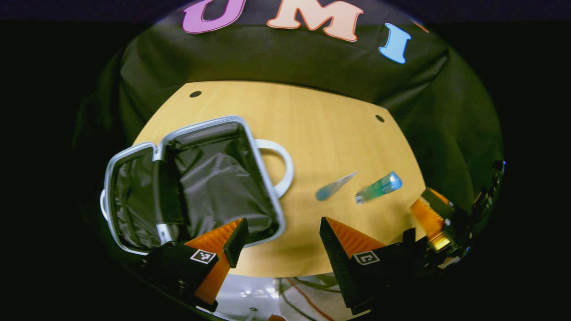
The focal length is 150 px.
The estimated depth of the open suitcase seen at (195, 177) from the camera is 293 mm.
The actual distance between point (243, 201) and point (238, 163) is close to 102 mm.
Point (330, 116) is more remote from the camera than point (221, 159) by 185 mm.
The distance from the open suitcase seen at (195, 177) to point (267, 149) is 200 mm.
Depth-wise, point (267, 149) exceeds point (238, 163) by 51 mm.
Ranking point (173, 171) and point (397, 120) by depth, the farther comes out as point (397, 120).
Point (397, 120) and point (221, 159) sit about 947 mm from each other.
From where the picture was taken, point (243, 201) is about 288 mm away.
